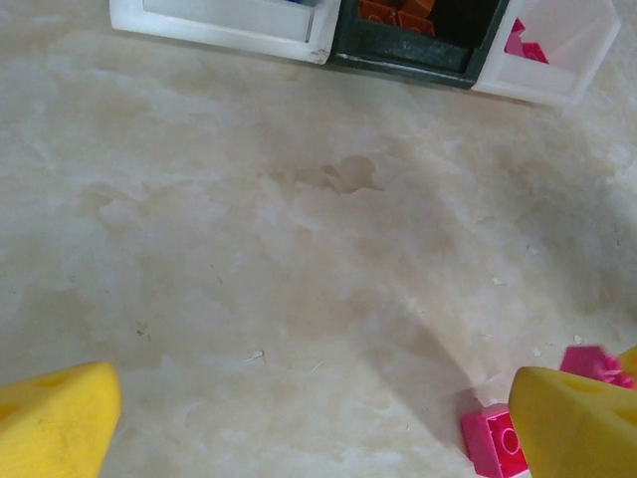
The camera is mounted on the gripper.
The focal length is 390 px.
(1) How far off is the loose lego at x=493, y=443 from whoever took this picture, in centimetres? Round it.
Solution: Roughly 21 cm.
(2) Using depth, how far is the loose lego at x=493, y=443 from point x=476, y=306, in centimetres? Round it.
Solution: 9 cm or so.
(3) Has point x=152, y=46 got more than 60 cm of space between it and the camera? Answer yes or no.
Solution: No
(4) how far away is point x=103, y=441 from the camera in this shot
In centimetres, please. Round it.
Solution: Looks like 9 cm.
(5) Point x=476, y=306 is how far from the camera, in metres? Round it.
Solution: Point x=476, y=306 sits about 0.26 m away.
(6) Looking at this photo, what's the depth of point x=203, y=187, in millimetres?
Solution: Approximately 214 mm.
